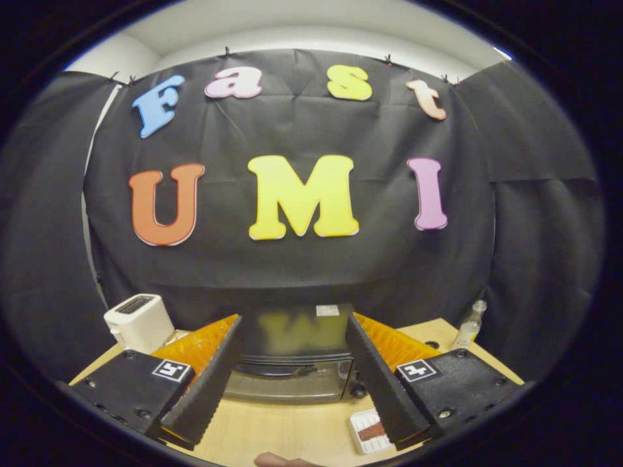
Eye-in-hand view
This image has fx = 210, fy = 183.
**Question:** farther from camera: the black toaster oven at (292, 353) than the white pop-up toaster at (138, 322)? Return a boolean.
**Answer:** False

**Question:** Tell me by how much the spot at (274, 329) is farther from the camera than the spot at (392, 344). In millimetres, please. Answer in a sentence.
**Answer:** The distance from the camera to the spot at (274, 329) exceeds that to the spot at (392, 344) by 258 mm.

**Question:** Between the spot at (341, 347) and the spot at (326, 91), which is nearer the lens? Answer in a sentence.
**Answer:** Weighing the spot at (326, 91) against the spot at (341, 347) for camera distance, the nearer is the spot at (341, 347).

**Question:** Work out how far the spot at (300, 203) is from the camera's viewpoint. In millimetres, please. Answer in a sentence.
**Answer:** The spot at (300, 203) has a depth from the camera of 640 mm.

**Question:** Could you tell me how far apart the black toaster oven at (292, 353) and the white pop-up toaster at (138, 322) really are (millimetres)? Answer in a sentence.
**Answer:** distance from the black toaster oven at (292, 353) to the white pop-up toaster at (138, 322) is roughly 428 mm

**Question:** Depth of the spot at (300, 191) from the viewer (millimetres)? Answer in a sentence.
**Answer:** The camera is separated from the spot at (300, 191) by 640 mm.

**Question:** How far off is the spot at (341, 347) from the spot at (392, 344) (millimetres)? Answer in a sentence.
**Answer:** As the crow flies, the spot at (392, 344) to the spot at (341, 347) is 238 mm.

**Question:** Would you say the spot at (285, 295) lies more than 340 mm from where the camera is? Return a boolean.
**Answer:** True

